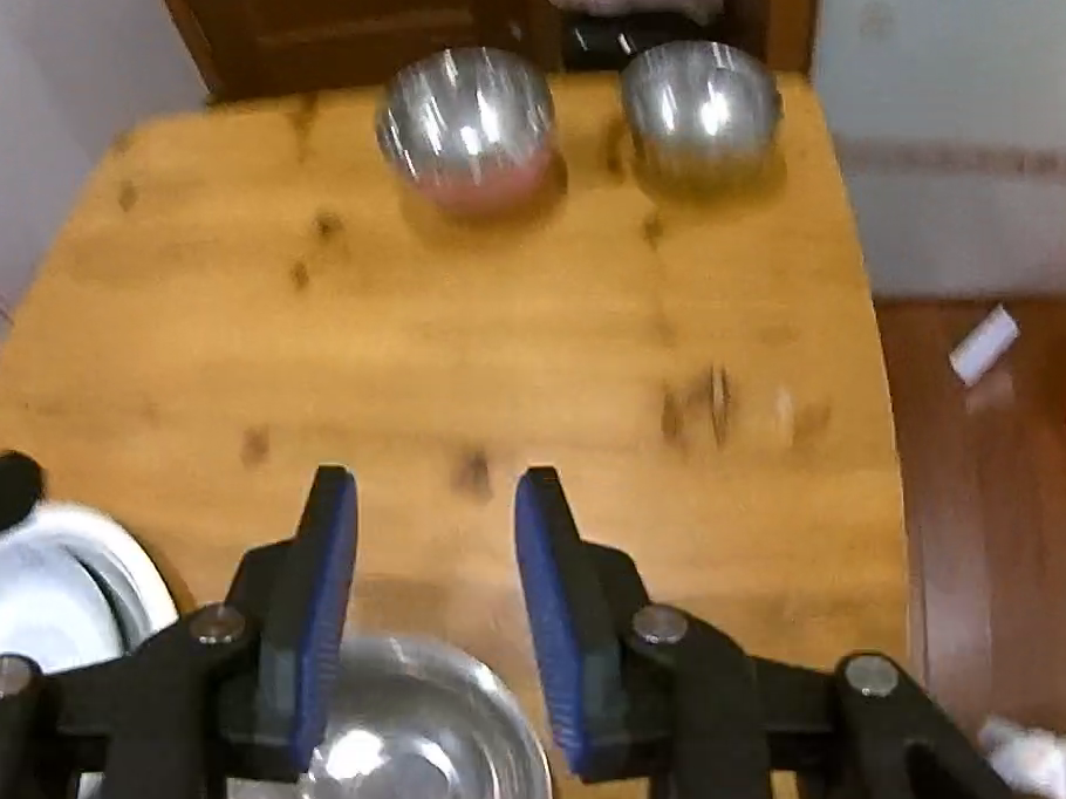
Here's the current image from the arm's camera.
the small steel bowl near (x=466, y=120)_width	12.2 cm.
